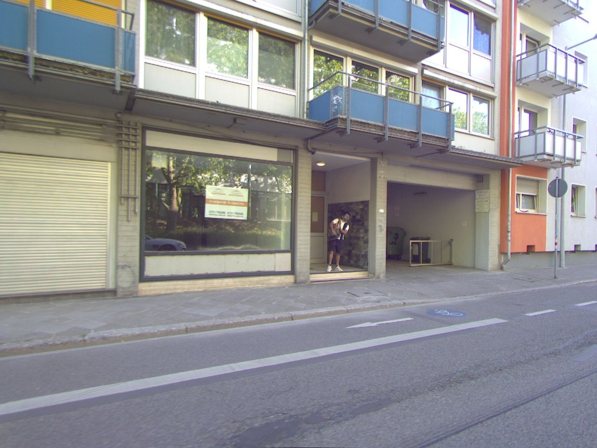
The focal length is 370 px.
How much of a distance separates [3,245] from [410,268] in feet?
34.9

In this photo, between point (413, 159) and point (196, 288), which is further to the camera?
point (413, 159)

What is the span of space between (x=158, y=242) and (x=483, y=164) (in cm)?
1686

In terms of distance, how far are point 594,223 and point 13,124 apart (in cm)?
2131

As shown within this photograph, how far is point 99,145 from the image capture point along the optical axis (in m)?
7.26

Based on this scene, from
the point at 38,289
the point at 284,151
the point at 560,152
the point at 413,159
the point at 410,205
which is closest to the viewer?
the point at 38,289

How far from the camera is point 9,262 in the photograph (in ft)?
21.8

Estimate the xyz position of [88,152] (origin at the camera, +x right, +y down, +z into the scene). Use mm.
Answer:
(-4021, -1326, 7184)

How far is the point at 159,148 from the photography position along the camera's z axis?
7.81m

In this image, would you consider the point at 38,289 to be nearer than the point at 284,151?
Yes

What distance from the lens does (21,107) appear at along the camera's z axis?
21.9 ft

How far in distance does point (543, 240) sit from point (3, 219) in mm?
17070

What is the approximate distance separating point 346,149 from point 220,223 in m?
6.59

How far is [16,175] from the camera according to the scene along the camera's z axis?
6682mm

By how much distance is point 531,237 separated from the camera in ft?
46.4

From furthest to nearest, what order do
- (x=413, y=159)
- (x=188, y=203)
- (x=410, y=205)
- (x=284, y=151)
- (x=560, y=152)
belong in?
(x=188, y=203)
(x=410, y=205)
(x=560, y=152)
(x=413, y=159)
(x=284, y=151)

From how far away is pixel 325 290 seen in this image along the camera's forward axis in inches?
332

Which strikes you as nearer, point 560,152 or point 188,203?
point 560,152

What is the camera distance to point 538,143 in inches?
495

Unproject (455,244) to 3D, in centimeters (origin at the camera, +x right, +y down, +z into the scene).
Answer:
(624, 78, 1438)

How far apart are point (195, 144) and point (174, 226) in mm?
14196

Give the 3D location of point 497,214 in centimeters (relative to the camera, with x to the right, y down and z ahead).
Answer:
(733, -32, 1330)

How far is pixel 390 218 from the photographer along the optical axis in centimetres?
1760
